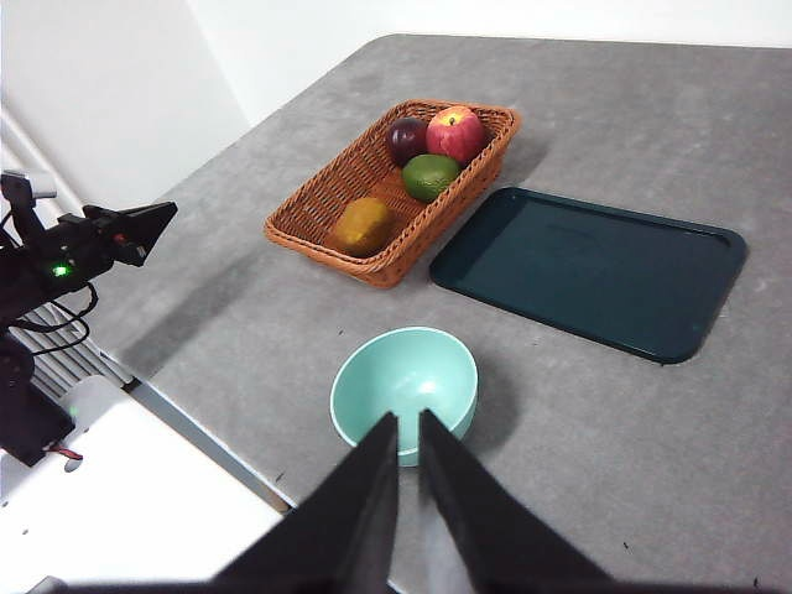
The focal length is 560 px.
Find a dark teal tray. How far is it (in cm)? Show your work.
Location: (589, 266)
Edges: (470, 220), (723, 306)
Size in pixels = √((723 - 470)² + (306 - 220)²) = 267 px
Physical size ≈ 26.9 cm
Distance = focal length × physical size / size in pixels = 560 × 26.9 / 267 = 56.4 cm
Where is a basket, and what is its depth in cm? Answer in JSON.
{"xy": [390, 187], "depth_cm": 71.5}
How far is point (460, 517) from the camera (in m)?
0.079
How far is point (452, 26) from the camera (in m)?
1.004
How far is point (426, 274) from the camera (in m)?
0.600
